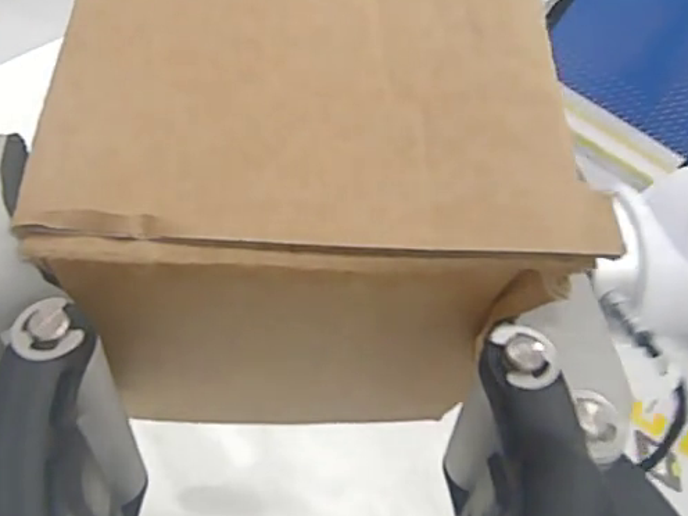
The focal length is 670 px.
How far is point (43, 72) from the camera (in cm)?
62.1
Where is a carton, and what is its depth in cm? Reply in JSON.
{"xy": [303, 114], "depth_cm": 9.7}
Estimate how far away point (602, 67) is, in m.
2.936
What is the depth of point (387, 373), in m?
0.120
